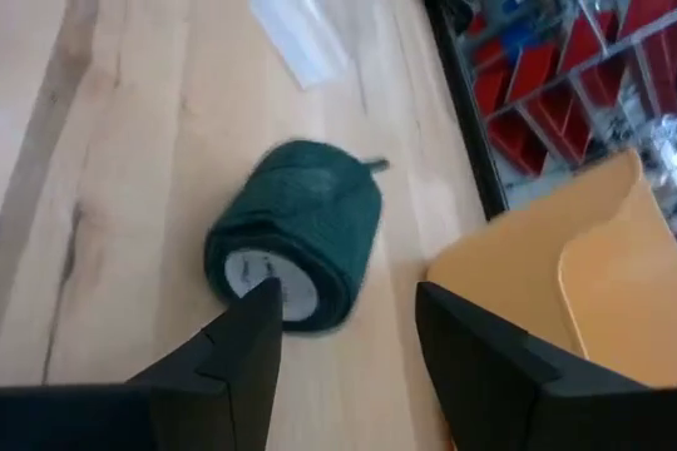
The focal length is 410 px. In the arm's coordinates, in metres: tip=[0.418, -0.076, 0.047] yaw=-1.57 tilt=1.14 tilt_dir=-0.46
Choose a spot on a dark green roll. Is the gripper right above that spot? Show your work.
Dark green roll: pixel (290, 256)
Where the gripper would land: (239, 340)
Error right in the picture ≈ -0.011 m, after correcting for the viewing angle (in raw pixels, the point is right of the landing spot)
Error up in the picture ≈ 0.014 m
Picture right, in the arm's axes = (cos(yaw), sin(yaw)) = (cos(-1.57), sin(-1.57)) = (0.001, -1.000)
Picture up, in the arm's axes = (-sin(yaw), cos(yaw)) = (1.000, 0.001)
Move = error right * picture right + error up * picture up = -0.011 * (0.001, -1.000) + 0.014 * (1.000, 0.001) = (0.014, 0.011) m
Target = tip + move = (0.418, -0.076) + (0.014, 0.011) = (0.432, -0.065) m
Length of the move = sqrt(0.014^2 + 0.011^2) = 0.018 m
Lined up (within 0.02 m)? 0.018 < 0.02, so yes
